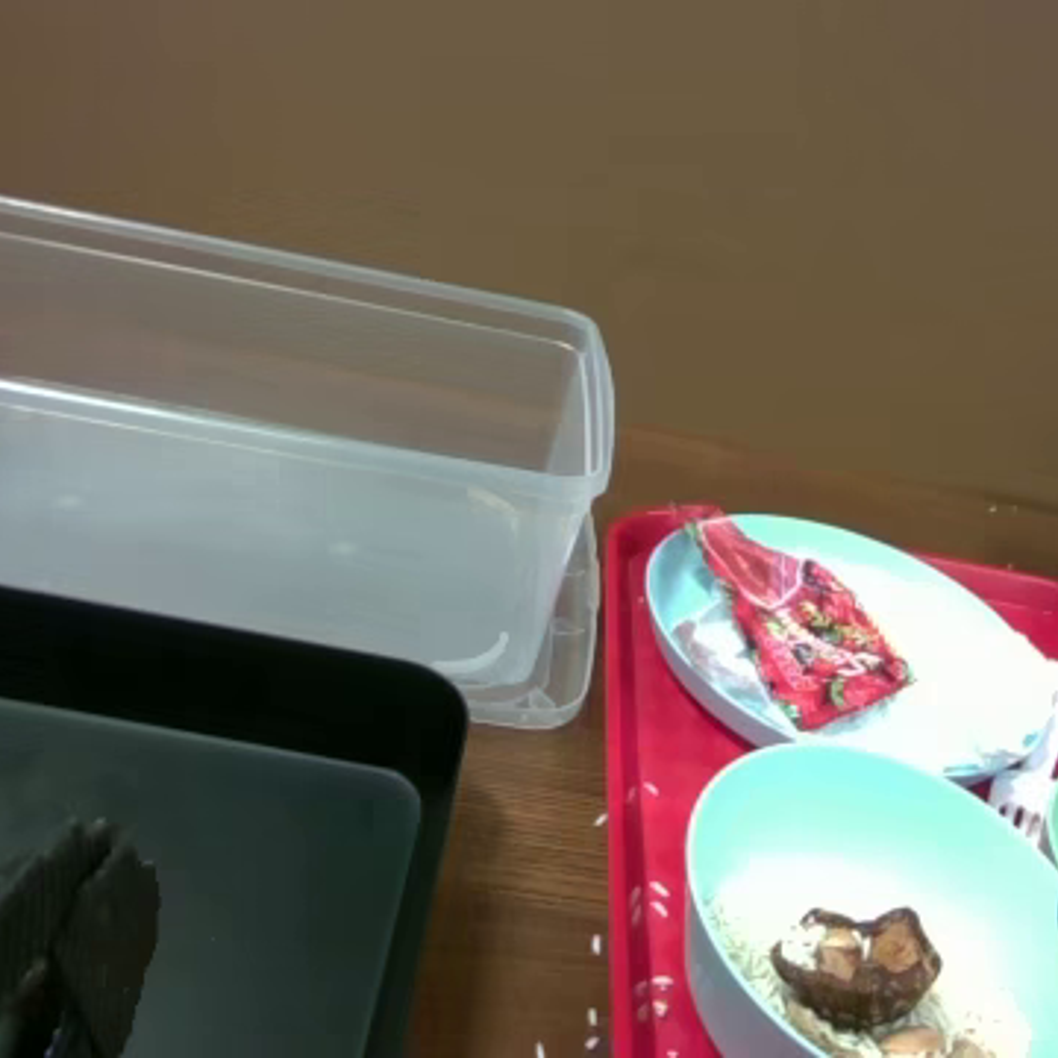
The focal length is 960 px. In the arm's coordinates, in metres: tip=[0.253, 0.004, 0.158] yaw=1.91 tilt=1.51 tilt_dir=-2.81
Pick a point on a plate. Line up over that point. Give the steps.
Plate: at (680, 601)
Spot straight below the gripper: below the picture
Offset right in the picture ≈ 0.067 m
Offset up in the picture ≈ 0.301 m
Picture right, in the arm's axes = (cos(yaw), sin(yaw)) = (cos(1.91), sin(1.91)) = (-0.333, 0.943)
Picture up, in the arm's axes = (-sin(yaw), cos(yaw)) = (-0.943, -0.333)
Move = offset right · picture right + offset up · picture up = 0.067 · (-0.333, 0.943) + 0.301 · (-0.943, -0.333) = (-0.306, -0.037) m
Target = tip + move = (0.253, 0.004) + (-0.306, -0.037) = (-0.053, -0.033) m
Length of the move = √((-0.306)² + (-0.037)²) = 0.308 m
Lined up before the move (within 0.02 m)? 0.308 ≥ 0.02, so no
